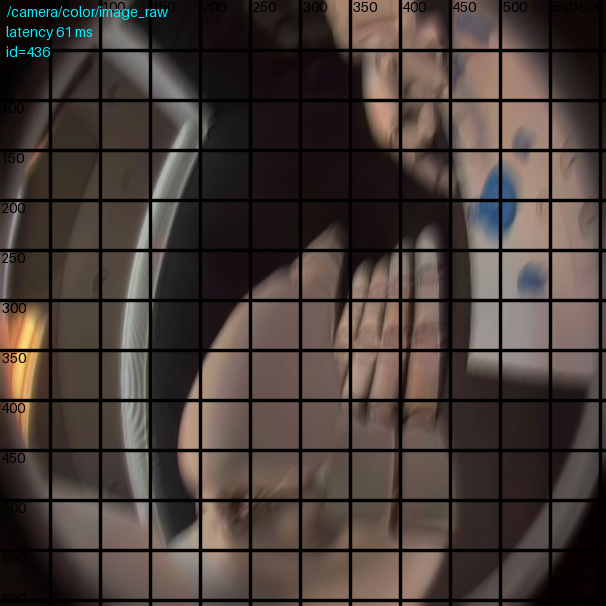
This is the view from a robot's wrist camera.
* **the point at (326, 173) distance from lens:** 0.650 meters
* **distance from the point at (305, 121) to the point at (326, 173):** 0.414 meters
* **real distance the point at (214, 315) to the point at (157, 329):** 0.637 meters
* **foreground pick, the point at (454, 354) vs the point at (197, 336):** the point at (454, 354)
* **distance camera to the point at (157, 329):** 0.895 meters
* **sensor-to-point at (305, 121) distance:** 0.771 meters
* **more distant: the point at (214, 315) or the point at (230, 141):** the point at (230, 141)
